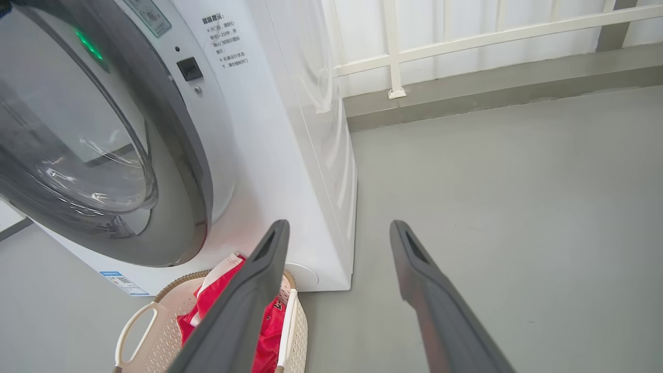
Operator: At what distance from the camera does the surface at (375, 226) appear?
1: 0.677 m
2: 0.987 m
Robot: 1: 0.677 m
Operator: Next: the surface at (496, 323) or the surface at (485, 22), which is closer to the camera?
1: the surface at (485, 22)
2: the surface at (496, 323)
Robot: 2: the surface at (496, 323)
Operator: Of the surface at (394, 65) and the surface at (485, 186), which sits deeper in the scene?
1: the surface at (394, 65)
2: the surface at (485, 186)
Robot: 1: the surface at (394, 65)
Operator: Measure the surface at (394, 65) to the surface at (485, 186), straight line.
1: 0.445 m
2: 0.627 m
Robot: 2: 0.627 m
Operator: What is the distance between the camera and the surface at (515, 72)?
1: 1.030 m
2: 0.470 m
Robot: 1: 1.030 m
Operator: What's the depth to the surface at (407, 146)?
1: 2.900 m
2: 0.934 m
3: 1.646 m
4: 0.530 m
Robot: 2: 0.934 m
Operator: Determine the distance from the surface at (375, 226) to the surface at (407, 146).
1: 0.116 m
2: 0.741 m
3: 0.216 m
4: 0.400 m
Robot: 4: 0.400 m
